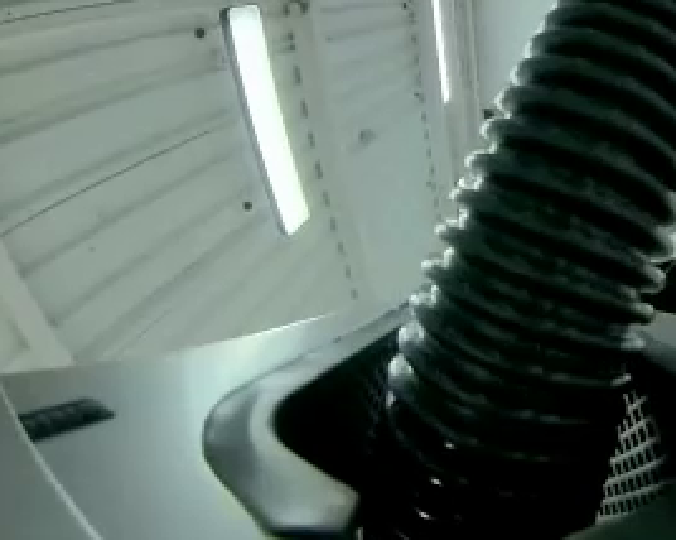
300 cm: is the surface at 170,29 farther than that from the camera?
[A] Yes [B] No
[B]

From the camera's viewpoint, is the surface at 283,94 closer in than the surface at 364,21?
[A] Yes [B] No
[A]

For this image, determine the depth of the surface at 397,36.
[A] 346 cm [B] 197 cm
[A]

How far does the surface at 392,109 lie from the point of view of this shot?
[A] 179 cm [B] 369 cm
[B]

From the camera, how far is the surface at 245,162?
[A] 125 cm [B] 32 cm [C] 244 cm [D] 64 cm
[C]

